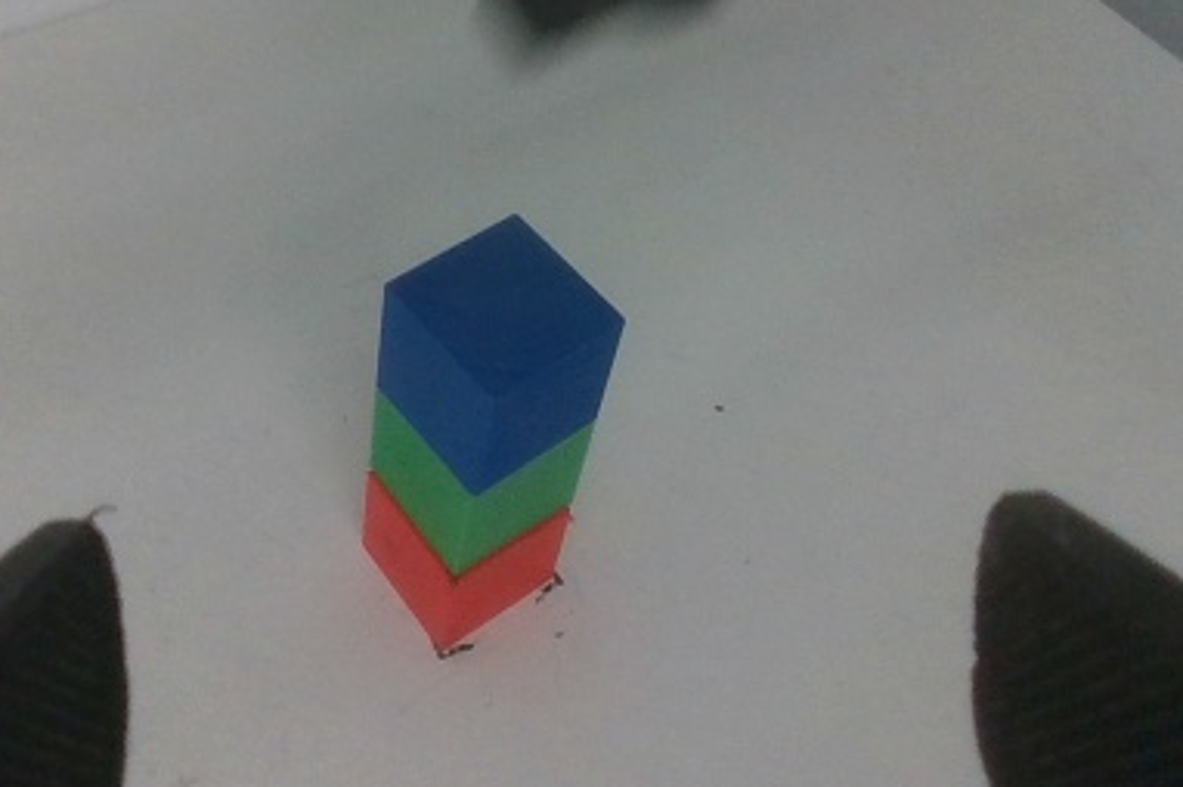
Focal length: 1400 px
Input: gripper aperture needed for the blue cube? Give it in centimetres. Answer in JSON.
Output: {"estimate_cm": 6.7}
